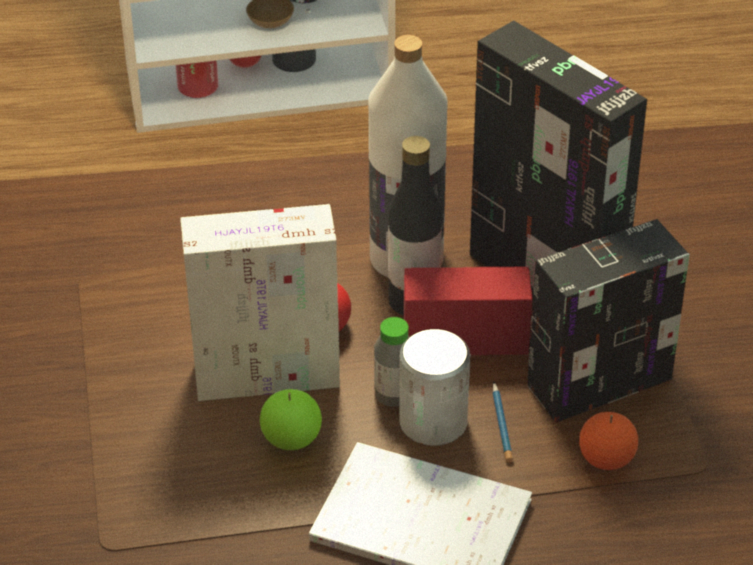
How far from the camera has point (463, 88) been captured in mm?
3909

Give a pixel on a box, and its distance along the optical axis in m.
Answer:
[263,300], 2.055 m

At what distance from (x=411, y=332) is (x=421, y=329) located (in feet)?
0.040

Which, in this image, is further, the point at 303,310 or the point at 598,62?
the point at 598,62

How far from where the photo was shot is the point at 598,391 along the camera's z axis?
2117 millimetres

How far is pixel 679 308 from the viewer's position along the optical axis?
2.089 metres

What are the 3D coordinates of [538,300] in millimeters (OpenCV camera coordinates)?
(172, 20, 2058)

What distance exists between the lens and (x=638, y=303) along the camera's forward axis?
205.0 cm

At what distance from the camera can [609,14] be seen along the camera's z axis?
409.4cm

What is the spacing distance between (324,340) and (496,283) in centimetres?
20.5

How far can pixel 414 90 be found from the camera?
211.9 centimetres

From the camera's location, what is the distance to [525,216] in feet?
7.200

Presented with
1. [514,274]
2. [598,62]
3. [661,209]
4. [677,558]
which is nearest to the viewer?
[677,558]

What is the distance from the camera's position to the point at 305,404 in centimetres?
206.2

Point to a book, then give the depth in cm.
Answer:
(418, 512), 201.1 cm

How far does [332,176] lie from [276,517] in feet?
1.827

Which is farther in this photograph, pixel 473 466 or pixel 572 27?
pixel 572 27

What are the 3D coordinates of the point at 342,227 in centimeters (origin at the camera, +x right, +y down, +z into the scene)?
(-4.1, -6.7, 236.0)

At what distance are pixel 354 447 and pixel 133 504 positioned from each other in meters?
0.242
